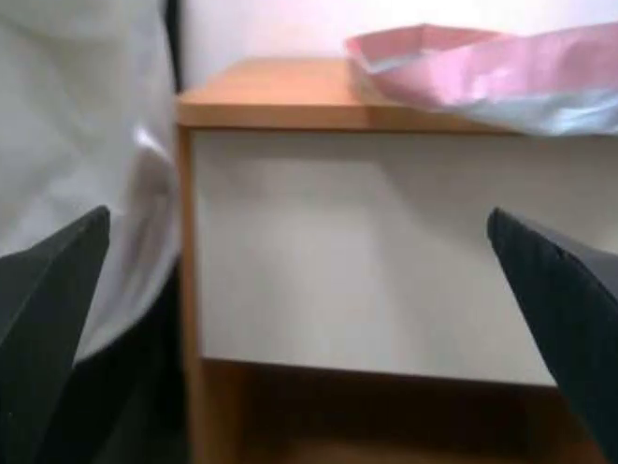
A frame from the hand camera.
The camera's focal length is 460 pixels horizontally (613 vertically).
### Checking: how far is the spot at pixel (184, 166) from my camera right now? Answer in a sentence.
I'd say 33.3 cm.

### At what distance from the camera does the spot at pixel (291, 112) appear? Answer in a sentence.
That's 30.4 cm.

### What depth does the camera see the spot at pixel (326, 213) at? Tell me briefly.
33.9 cm, roughly.

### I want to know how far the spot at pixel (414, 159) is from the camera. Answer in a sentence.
The camera is 32.4 cm from the spot at pixel (414, 159).

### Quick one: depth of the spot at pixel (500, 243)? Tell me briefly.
12.5 cm, roughly.

